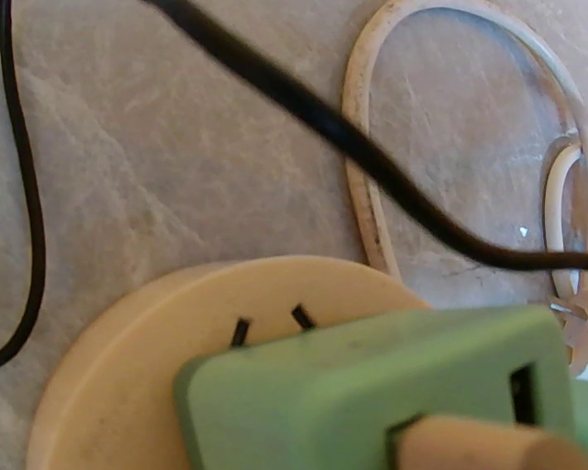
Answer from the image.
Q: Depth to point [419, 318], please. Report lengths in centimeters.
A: Its depth is about 7.5 cm.
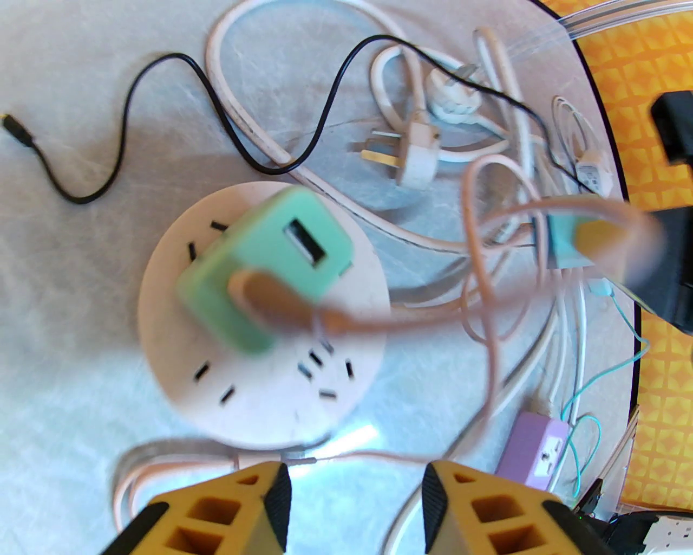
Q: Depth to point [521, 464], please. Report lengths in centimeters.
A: Its depth is about 22.9 cm.
